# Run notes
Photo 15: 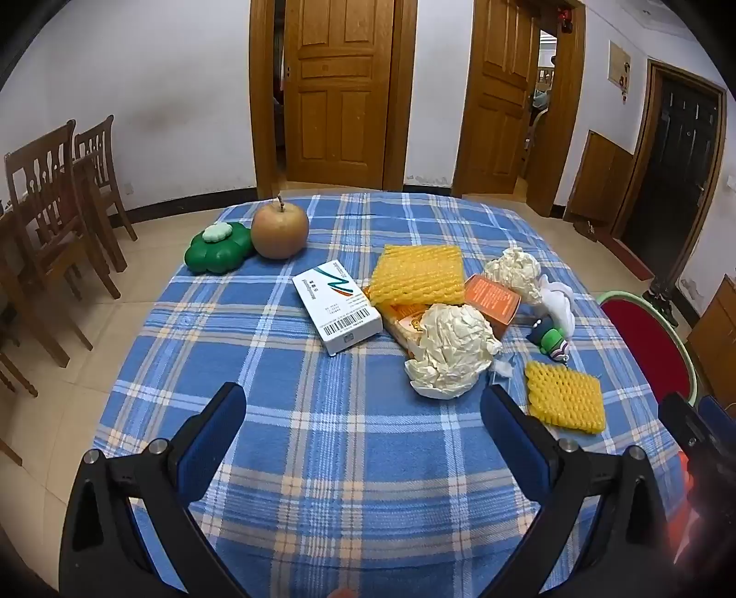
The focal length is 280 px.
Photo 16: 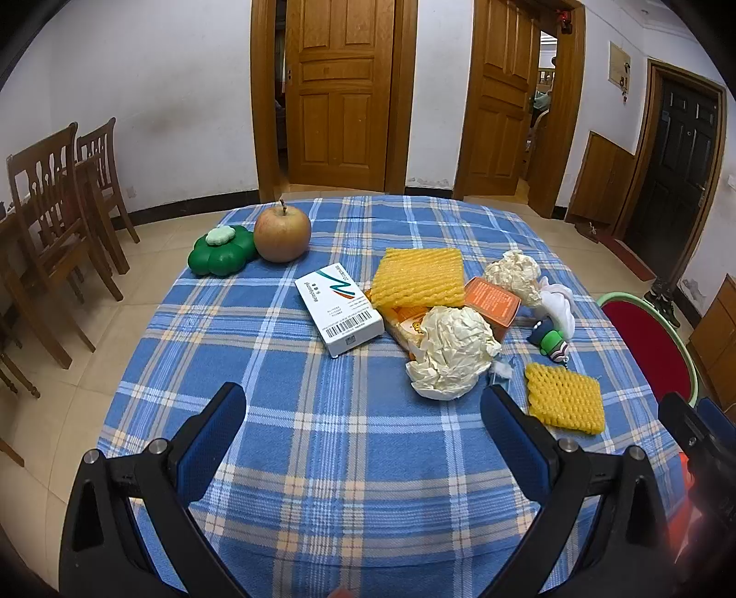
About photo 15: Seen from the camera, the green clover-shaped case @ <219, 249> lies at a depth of 0.289 m.
